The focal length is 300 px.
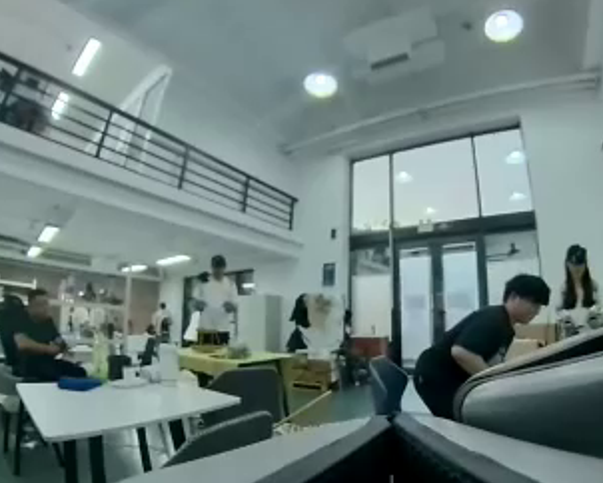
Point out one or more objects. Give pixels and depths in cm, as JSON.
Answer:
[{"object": "table", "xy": [122, 406], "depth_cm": 91.1}]

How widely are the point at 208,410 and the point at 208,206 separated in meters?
3.876

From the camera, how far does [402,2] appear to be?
3441 millimetres

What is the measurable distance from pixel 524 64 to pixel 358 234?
13.595ft

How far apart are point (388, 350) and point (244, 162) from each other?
13.755ft

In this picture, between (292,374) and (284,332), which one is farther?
(284,332)

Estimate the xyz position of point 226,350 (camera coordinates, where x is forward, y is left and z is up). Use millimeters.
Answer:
(2372, 619, -851)

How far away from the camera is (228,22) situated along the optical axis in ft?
13.667

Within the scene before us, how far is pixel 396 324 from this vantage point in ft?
15.802

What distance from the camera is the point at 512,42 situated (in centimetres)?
336.0

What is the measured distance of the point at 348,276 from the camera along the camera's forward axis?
5486 millimetres

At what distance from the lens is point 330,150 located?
20.359ft

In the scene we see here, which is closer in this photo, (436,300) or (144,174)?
(144,174)

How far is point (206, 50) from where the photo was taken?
4.681 metres

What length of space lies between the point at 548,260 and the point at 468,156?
2269 mm

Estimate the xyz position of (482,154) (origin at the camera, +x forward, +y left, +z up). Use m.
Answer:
(4.453, -2.978, 1.557)

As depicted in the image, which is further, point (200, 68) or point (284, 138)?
point (284, 138)

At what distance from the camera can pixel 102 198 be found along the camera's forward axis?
3.449 m
